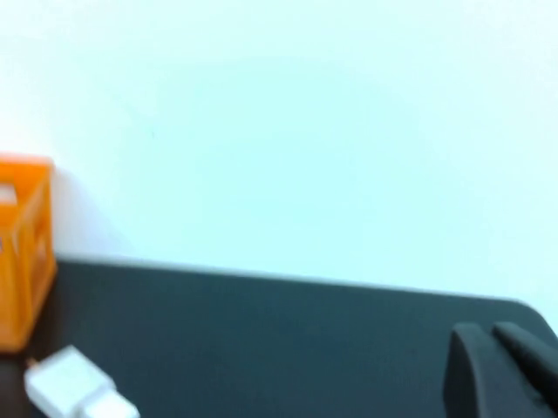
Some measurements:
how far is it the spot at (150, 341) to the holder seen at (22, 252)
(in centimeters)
14.2 cm

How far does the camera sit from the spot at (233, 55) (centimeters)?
49.5 cm

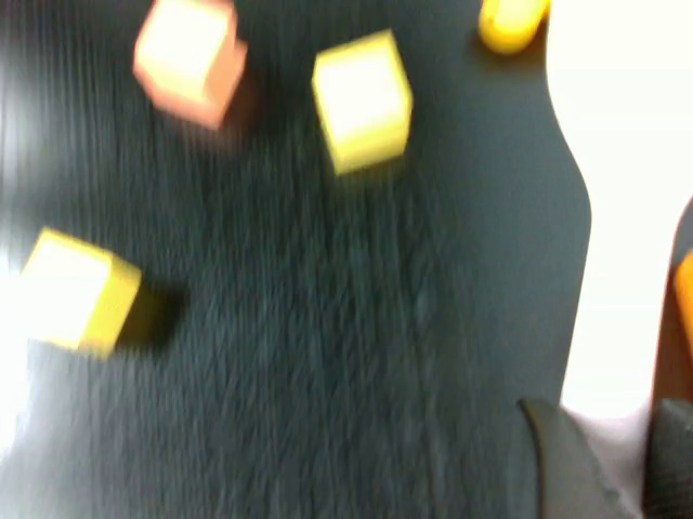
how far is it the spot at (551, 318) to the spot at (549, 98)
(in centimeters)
11.3 cm

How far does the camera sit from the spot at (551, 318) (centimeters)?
31.5 cm

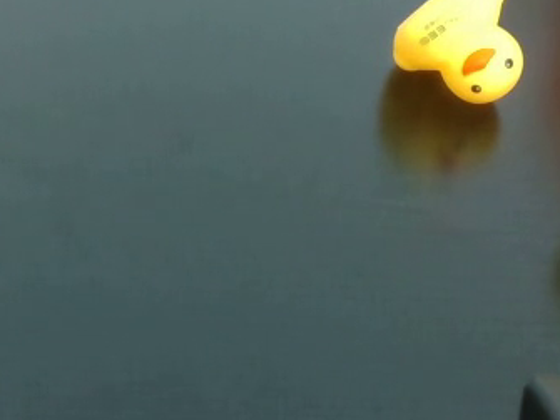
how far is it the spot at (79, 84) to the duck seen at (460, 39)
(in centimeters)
14.5 cm

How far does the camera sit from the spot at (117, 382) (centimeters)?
27.6 cm

